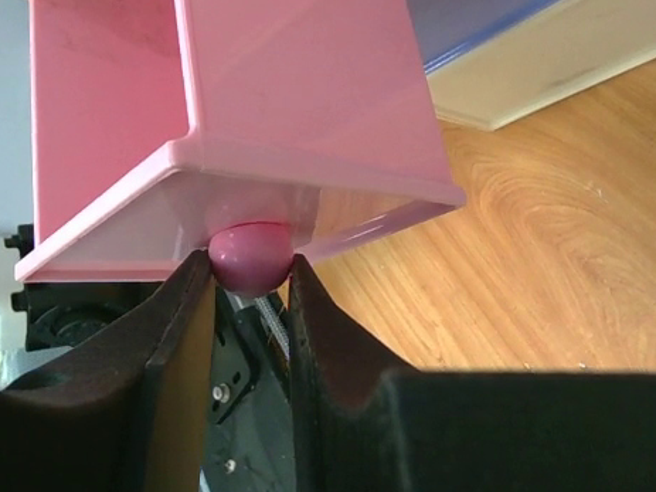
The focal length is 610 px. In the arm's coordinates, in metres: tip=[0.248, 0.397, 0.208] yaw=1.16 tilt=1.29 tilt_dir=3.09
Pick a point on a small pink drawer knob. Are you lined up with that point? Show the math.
Small pink drawer knob: pixel (251, 254)
Where the gripper would land if it went straight down: (248, 266)
Error right in the image ≈ 0.014 m
Error up in the image ≈ 0.001 m
Image right, in the arm's axes = (cos(yaw), sin(yaw)) = (cos(1.16), sin(1.16)) = (0.399, 0.917)
Image up, in the arm's axes = (-sin(yaw), cos(yaw)) = (-0.917, 0.399)
Move = error right × image right + error up × image up = 0.014 × (0.399, 0.917) + 0.001 × (-0.917, 0.399) = (0.005, 0.013) m
Target = tip + move = (0.248, 0.397) + (0.005, 0.013) = (0.253, 0.410) m
Distance to move = √(0.005² + 0.013²) = 0.014 m
Lined up (within 0.02 m)? 0.014 < 0.02, so yes
